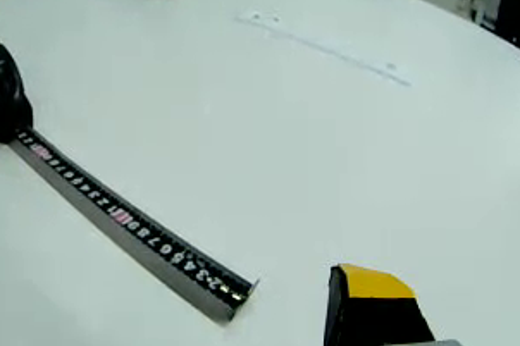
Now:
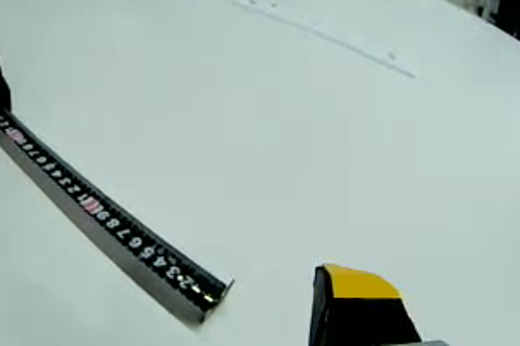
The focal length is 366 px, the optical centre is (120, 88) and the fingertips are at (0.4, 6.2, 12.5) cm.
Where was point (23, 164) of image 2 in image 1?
[51, 179]
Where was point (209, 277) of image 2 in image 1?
[236, 278]
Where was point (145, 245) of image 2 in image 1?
[175, 251]
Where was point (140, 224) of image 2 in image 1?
[169, 232]
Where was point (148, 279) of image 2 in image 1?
[179, 282]
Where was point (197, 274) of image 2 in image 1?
[224, 275]
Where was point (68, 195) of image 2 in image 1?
[97, 207]
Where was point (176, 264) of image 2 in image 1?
[205, 267]
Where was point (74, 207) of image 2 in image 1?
[105, 218]
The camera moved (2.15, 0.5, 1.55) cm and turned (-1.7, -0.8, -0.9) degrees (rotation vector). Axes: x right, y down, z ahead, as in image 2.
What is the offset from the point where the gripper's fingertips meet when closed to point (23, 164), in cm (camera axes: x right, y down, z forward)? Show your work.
Same point in image 1: (51, 179)
Lens distortion: small
Without the rotation = (51, 179) rotated by (1.7, 0.8, 0.9) degrees = (55, 166)
Parallax in x = 55 − 23 = 32 px
Pixels from centre = 55 − 120 = -65 px
Depth = (focal length × move right − pixels from centre × move ahead) / parallax = (366 × 2.15 − (-65) × 1.55) / 32 = (786.9 − (-100.75)) / 32 = 887.65 / 32 = 27.7 cm
Right of the camera ≈ -7.7 cm
Down from the camera ≈ 6.0 cm
Offset = (right, down, depth) − fingertips = (-7.7, 6.0, 27.7) − (0.4, 6.2, 12.5) = (-8.1, -0.2, 15.2) cm
Would the fingertips close on that exact spot? no
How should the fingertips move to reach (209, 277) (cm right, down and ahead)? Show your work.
Same point in image 1: (236, 278)
Lens distortion: too large to triangulate
Depth by eye ≈ 18.1 cm
Right of the camera ≈ 5.0 cm
Down from the camera ≈ 10.6 cm
Offset = (right, down, depth) − fingertips = (5.0, 10.6, 18.1) − (0.4, 6.2, 12.5) = (4.6, 4.4, 5.6) cm
Would the fingertips close on that exact spot? no
